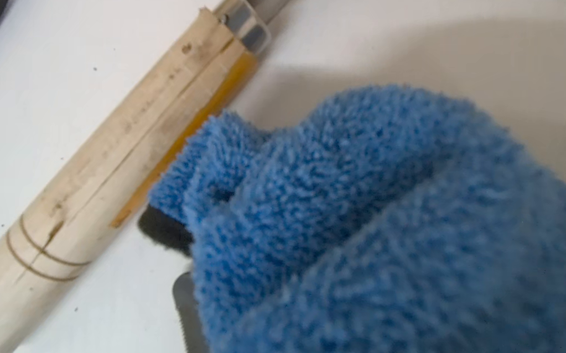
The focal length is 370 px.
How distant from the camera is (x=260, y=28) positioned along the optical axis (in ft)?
0.347

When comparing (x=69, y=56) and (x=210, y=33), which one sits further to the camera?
(x=69, y=56)

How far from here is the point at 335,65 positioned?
113mm

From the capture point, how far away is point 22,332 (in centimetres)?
11.7

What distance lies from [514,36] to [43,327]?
0.171 meters

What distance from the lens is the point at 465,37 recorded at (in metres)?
0.105

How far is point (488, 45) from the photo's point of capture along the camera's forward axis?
10.3cm

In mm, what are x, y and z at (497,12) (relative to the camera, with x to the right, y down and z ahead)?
(60, -43, 104)

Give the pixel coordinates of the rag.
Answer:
(468, 319)

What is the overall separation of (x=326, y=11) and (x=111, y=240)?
0.094 meters

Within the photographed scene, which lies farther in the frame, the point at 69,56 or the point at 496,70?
the point at 69,56

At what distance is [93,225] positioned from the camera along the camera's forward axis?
0.361 feet

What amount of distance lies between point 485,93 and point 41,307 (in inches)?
5.67

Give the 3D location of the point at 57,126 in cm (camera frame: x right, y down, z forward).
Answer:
(-8.3, -1.7, 13.8)

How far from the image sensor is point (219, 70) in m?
0.106

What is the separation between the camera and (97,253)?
0.116 meters

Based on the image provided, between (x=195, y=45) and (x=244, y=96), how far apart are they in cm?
2.2
